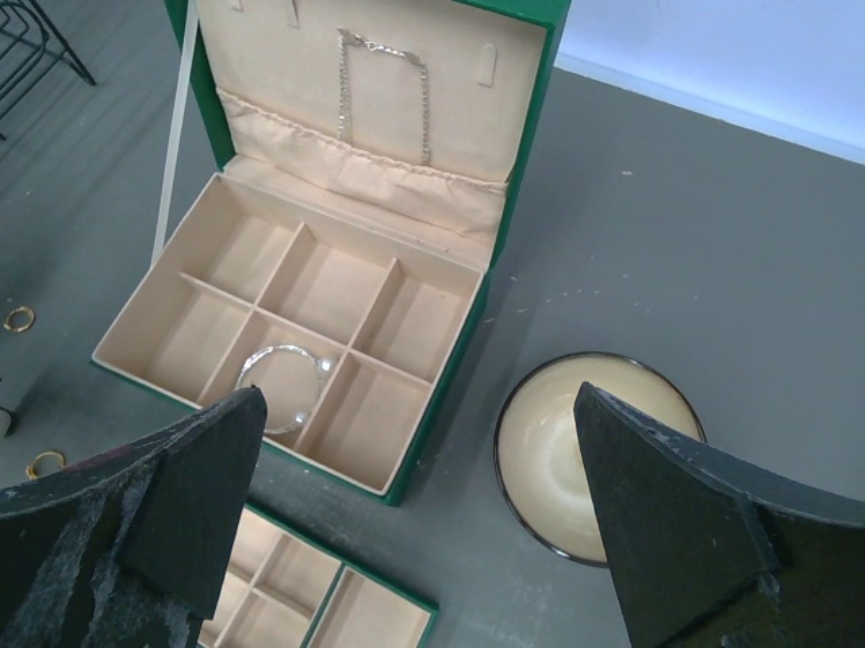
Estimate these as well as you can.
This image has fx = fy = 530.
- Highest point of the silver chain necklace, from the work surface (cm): 17.5
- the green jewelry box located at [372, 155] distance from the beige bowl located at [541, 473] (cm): 24.5
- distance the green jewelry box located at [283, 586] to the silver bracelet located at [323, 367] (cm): 15.3
